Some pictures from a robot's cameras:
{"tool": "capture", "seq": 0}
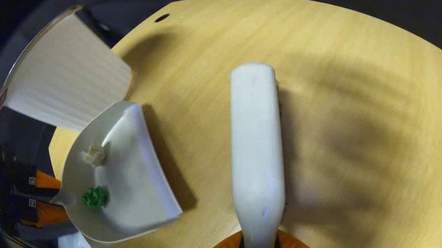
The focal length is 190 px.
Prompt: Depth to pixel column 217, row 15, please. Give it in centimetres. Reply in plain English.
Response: I'd say 30.1cm.

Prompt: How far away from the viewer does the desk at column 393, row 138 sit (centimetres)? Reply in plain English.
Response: I'd estimate 12.6cm.

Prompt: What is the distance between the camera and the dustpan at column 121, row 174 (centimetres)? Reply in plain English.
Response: About 22.8cm.

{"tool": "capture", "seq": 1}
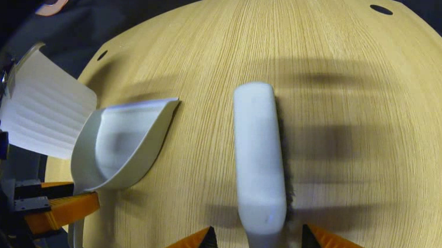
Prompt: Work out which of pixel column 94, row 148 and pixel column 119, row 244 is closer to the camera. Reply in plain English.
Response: That would be pixel column 119, row 244.

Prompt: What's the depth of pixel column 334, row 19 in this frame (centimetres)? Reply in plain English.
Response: About 21.4cm from the camera.

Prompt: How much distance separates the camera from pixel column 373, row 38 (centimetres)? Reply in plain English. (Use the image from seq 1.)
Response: It's 17.8cm away.

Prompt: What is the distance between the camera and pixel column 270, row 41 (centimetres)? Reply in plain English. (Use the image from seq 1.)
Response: Roughly 22.5cm from the viewpoint.

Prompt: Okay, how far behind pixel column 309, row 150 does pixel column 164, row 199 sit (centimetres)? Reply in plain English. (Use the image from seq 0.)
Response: Pixel column 164, row 199 is farther by 3.5cm.

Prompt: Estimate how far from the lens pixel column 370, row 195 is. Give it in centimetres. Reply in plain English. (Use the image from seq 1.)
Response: Close to 11.5cm.

